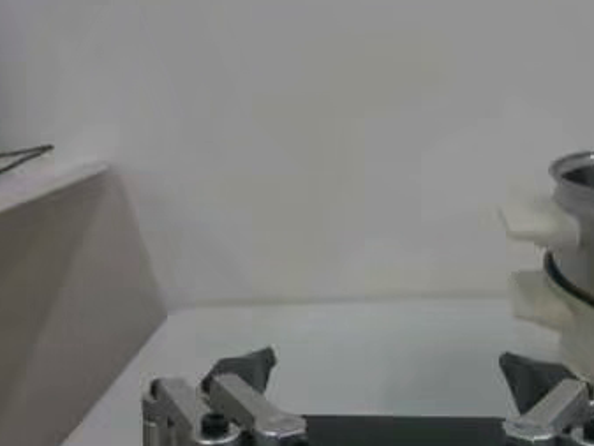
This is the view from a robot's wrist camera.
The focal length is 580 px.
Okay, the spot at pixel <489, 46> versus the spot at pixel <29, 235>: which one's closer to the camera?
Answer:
Of the spot at pixel <489, 46> and the spot at pixel <29, 235>, the shallower in depth is the spot at pixel <489, 46>.
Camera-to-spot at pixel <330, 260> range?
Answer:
The spot at pixel <330, 260> has a depth from the camera of 76 cm.
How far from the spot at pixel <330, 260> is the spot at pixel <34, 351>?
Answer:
From the spot at pixel <34, 351> to the spot at pixel <330, 260> it is 44 cm.
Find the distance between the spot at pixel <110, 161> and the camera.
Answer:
In camera coordinates, the spot at pixel <110, 161> has a depth of 77 cm.
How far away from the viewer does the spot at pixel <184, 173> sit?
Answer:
In camera coordinates, the spot at pixel <184, 173> has a depth of 76 cm.
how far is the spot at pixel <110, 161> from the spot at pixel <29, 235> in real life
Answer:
Measured point to point, the spot at pixel <29, 235> and the spot at pixel <110, 161> are 15 cm apart.
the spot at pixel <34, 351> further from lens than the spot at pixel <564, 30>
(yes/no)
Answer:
Yes.
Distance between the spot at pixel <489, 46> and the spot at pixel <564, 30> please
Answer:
Straight-line distance, the spot at pixel <489, 46> to the spot at pixel <564, 30>: 9 cm.
